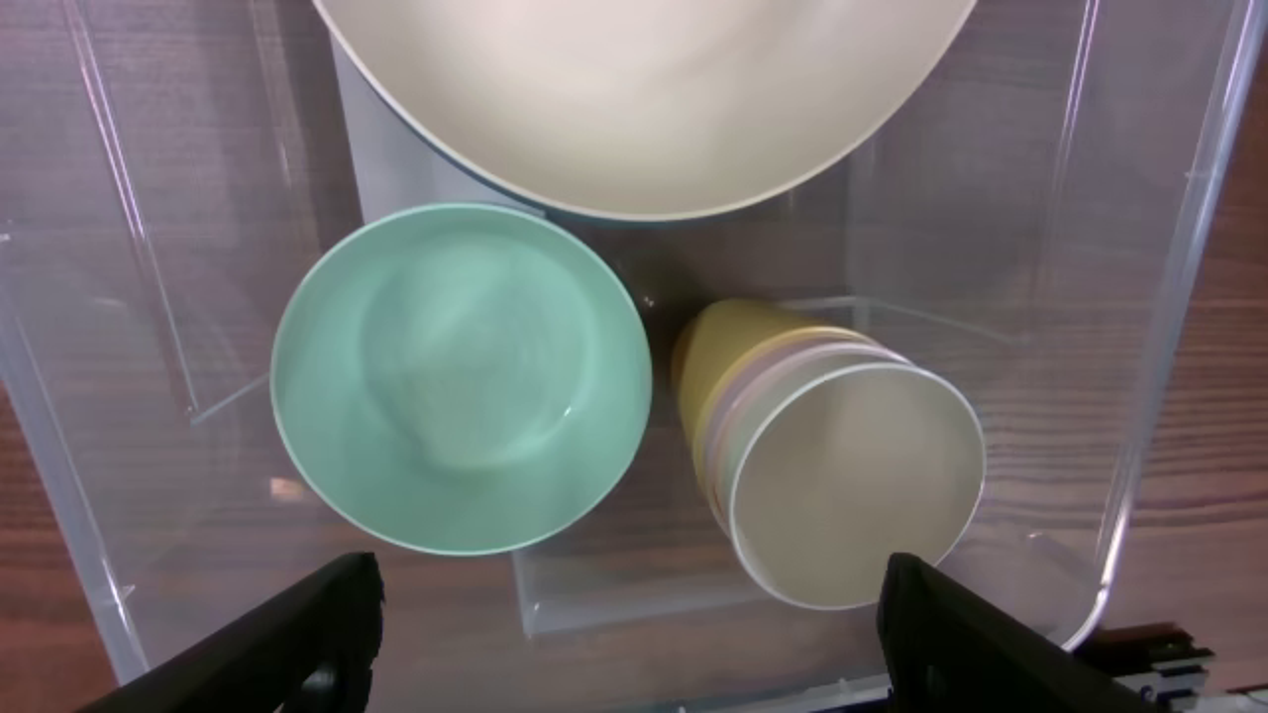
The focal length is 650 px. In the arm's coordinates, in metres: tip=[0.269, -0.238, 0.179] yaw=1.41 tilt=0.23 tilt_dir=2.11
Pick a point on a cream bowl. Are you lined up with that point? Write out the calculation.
Cream bowl: pixel (644, 90)
Where the gripper would land: (556, 306)
Gap right in the image ~ 0.036 m
Gap up in the image ~ 0.085 m
Image right, in the arm's axes = (cos(yaw), sin(yaw)) = (cos(1.41), sin(1.41)) = (0.160, 0.987)
Image up, in the arm's axes = (-sin(yaw), cos(yaw)) = (-0.987, 0.160)
Move = gap right * image right + gap up * image up = 0.036 * (0.160, 0.987) + 0.085 * (-0.987, 0.160) = (-0.078, 0.049) m
New position = tip + move = (0.269, -0.238) + (-0.078, 0.049) = (0.191, -0.189) m
Distance to move = sqrt((-0.078)**2 + 0.049**2) = 0.092 m
Lined up (within 0.02 m)? 0.092 >= 0.02, so no
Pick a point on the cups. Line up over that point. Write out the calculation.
Cups: pixel (852, 486)
Where the gripper would land: (556, 306)
Gap right in the image ~ 0.081 m
Gap up in the image ~ -0.032 m
Image right, in the arm's axes = (cos(yaw), sin(yaw)) = (cos(1.41), sin(1.41)) = (0.160, 0.987)
Image up, in the arm's axes = (-sin(yaw), cos(yaw)) = (-0.987, 0.160)
Move = gap right * image right + gap up * image up = 0.081 * (0.160, 0.987) + (-0.032) * (-0.987, 0.160) = (0.045, 0.075) m
New position = tip + move = (0.269, -0.238) + (0.045, 0.075) = (0.314, -0.163) m
Distance to move = sqrt(0.045**2 + 0.075**2) = 0.087 m
Lined up already (within 0.02 m)? 0.087 >= 0.02, so no
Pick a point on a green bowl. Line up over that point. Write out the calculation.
Green bowl: pixel (460, 377)
Where the gripper would land: (556, 306)
Gap right in the image ~ -0.040 m
Gap up in the image ~ -0.032 m
Image right, in the arm's axes = (cos(yaw), sin(yaw)) = (cos(1.41), sin(1.41)) = (0.160, 0.987)
Image up, in the arm's axes = (-sin(yaw), cos(yaw)) = (-0.987, 0.160)
Move = gap right * image right + gap up * image up = -0.040 * (0.160, 0.987) + (-0.032) * (-0.987, 0.160) = (0.025, -0.045) m
New position = tip + move = (0.269, -0.238) + (0.025, -0.045) = (0.294, -0.283) m
Distance to move = sqrt(0.025**2 + (-0.045)**2) = 0.051 m
Lined up already (within 0.02 m)? 0.051 >= 0.02, so no
